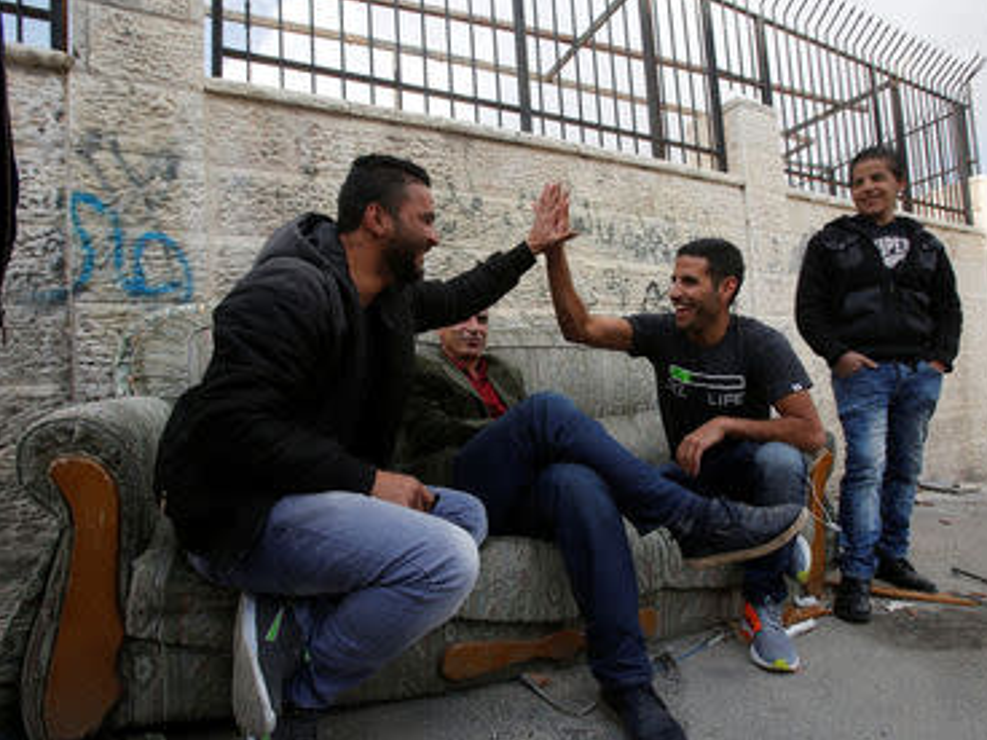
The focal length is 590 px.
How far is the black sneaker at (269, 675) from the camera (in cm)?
124.0
